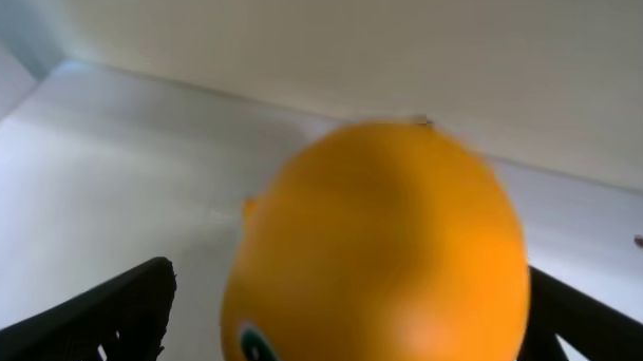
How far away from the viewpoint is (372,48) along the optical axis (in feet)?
0.626

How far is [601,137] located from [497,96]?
6.7 cm

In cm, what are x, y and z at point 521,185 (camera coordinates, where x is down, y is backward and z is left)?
(0.3, -21.7, -12.6)

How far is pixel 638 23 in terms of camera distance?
14.9 cm

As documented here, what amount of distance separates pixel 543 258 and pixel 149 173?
0.234m

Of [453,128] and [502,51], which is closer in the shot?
[502,51]

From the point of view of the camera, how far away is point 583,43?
0.161 metres

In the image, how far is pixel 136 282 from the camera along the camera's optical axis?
0.271 ft

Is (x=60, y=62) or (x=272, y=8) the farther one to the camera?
(x=60, y=62)

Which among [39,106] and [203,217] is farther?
[39,106]

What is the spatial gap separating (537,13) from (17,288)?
282mm

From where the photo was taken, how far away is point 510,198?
21.1cm

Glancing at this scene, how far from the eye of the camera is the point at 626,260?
194 millimetres

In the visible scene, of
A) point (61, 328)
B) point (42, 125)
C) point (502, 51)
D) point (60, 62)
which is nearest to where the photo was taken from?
point (61, 328)

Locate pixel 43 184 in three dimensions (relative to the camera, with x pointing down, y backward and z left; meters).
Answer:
(0.002, -0.199, 0.165)

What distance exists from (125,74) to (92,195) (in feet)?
0.340

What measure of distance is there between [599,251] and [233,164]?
22.0 cm

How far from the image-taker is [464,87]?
196mm

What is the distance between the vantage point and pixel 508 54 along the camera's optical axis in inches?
6.84

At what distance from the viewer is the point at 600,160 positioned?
214mm

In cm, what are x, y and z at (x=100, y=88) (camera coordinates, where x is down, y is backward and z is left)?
(-6.6, -24.2, 15.8)

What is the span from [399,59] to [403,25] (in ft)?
0.067

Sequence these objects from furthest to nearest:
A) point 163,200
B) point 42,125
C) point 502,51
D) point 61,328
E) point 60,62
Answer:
point 60,62, point 42,125, point 163,200, point 502,51, point 61,328
